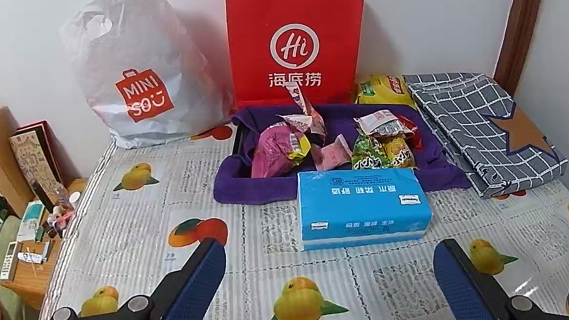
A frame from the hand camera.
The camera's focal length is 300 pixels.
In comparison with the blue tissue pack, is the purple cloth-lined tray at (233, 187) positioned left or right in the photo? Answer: left
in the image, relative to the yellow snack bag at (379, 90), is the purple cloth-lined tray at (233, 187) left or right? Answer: left
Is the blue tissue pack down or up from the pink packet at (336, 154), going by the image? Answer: down
